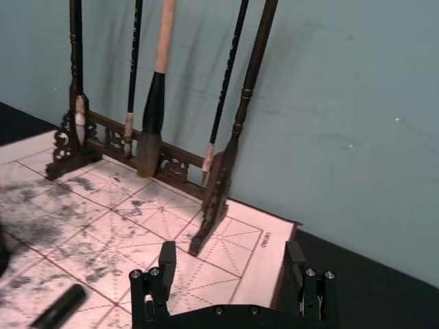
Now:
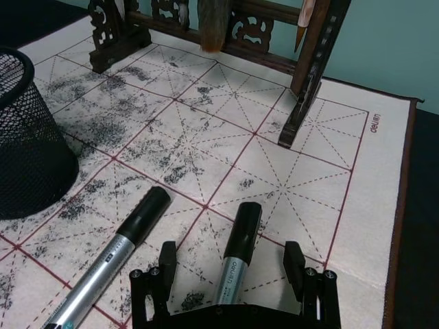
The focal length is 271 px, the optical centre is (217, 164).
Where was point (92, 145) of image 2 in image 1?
[28, 244]
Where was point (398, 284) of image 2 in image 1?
out of view
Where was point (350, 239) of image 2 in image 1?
out of view
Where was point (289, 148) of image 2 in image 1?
[196, 256]
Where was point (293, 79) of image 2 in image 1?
[203, 203]
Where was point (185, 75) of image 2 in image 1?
[124, 189]
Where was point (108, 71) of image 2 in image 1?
[58, 179]
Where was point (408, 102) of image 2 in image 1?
[292, 224]
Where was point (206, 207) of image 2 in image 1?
[117, 304]
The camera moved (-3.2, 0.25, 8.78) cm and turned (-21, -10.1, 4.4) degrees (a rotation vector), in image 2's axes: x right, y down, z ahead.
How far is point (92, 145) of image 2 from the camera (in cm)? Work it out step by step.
Same point in image 1: (28, 244)
Lens distortion: small
With the camera's turn undone = (28, 244) rotated by (21, 10.1, -4.4) degrees = (100, 150)
Disparity in x = 100 - 92 = 8 px, too small to triangulate
Estimated depth ≈ 25.8 cm
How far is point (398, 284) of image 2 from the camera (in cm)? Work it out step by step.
Same point in image 1: out of view, so can't triangulate
Estimated depth ≈ 18.3 cm
